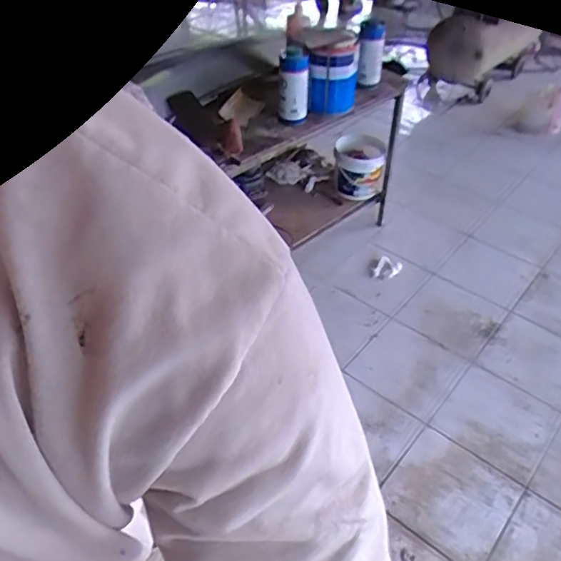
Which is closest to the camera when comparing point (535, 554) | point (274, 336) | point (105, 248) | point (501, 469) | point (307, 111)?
point (105, 248)

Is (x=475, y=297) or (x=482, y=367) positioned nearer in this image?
(x=482, y=367)

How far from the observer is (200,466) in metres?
0.199

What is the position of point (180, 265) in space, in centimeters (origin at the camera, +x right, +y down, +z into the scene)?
(-3.3, -0.5, 18.2)

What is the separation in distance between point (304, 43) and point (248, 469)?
1.570 metres

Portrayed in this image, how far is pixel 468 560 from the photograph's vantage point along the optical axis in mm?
1339

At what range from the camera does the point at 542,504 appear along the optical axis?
144.6 cm

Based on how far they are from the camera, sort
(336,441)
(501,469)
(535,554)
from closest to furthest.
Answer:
(336,441), (535,554), (501,469)

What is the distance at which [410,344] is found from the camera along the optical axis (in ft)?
6.031

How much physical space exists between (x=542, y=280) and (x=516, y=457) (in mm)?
764

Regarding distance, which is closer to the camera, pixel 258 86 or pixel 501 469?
pixel 501 469

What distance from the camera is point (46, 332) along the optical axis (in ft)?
0.560

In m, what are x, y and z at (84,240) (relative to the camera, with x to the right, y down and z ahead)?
(-0.060, -0.012, 0.172)

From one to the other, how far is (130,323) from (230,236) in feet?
0.152

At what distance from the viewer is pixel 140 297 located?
174mm

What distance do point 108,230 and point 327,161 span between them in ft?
7.254

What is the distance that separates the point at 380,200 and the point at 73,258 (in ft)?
6.889

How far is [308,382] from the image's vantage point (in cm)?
21.4

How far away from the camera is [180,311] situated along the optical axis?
0.180m

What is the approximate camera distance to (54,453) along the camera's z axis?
0.608 feet

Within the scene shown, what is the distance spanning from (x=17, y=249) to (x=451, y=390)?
1.678 metres

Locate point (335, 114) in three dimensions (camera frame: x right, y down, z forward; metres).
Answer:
(0.169, -0.507, 1.713)

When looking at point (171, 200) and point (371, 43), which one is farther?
point (371, 43)
